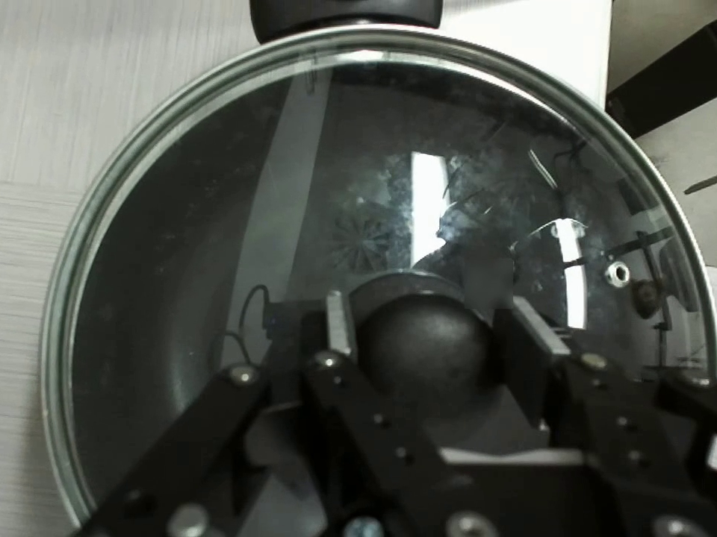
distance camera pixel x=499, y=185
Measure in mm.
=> Looks like 204 mm.
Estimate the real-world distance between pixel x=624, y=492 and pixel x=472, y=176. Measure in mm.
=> About 137 mm.
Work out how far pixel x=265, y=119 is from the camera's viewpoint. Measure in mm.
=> I'd say 192 mm.
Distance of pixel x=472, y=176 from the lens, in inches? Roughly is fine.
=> 8 in from the camera.
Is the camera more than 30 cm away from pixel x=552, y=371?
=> no
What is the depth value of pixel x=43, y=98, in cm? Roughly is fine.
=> The camera is 32 cm from pixel x=43, y=98.
